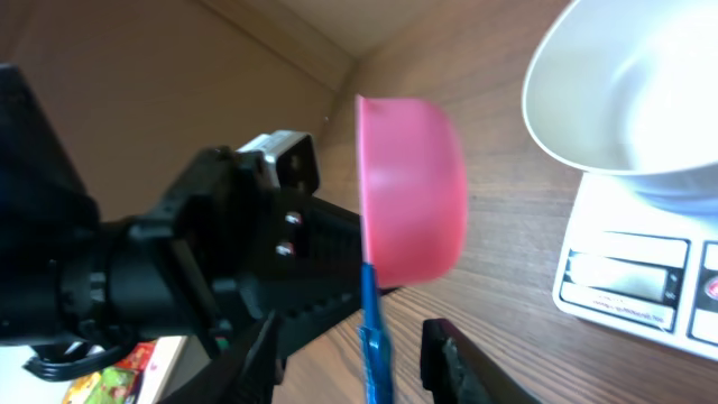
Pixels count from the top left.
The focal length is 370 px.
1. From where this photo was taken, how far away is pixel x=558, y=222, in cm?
Roughly 31 cm
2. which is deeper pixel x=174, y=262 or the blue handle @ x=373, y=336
Pixel x=174, y=262
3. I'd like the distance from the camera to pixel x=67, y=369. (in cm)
Roughly 17 cm
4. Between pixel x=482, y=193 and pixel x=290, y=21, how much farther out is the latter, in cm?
Roughly 48 cm
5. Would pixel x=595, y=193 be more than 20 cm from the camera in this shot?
Yes
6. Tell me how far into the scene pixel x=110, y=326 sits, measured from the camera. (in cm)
Roughly 15 cm
